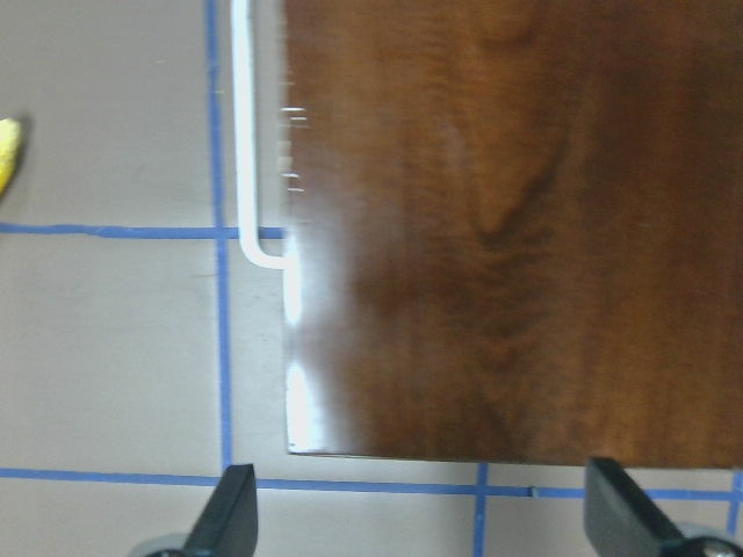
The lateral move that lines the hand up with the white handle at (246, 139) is 12.6 centimeters left.
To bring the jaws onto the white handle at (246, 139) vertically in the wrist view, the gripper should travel 14.4 centimeters up.
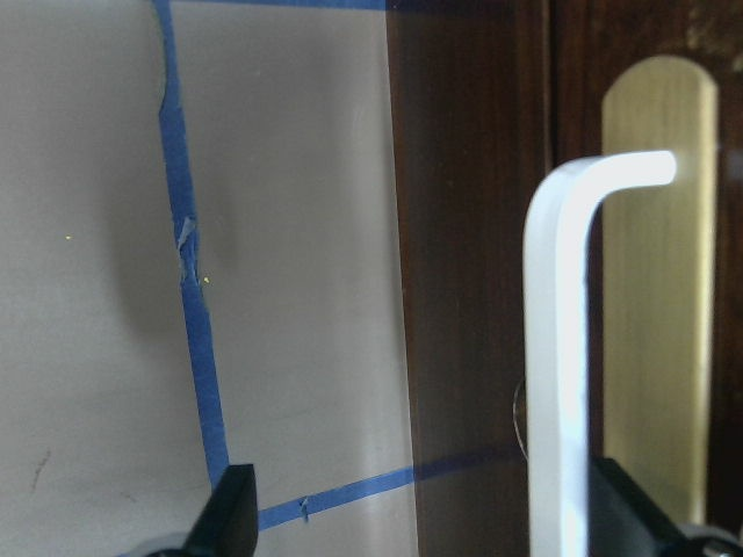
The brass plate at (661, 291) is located 8.5 centimeters from the end effector's fingertips.
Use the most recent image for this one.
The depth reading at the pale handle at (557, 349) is 12.1 centimeters.
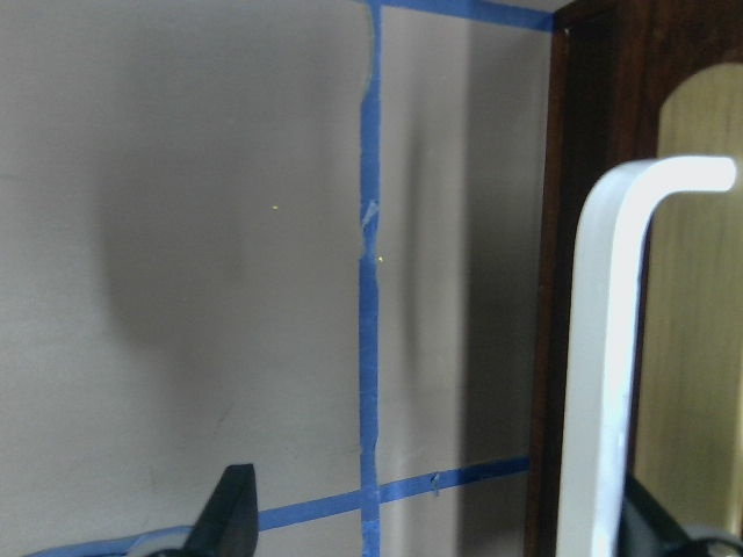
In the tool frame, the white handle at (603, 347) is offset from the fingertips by 4.4 centimeters right, 4.4 centimeters up and 2.3 centimeters back.
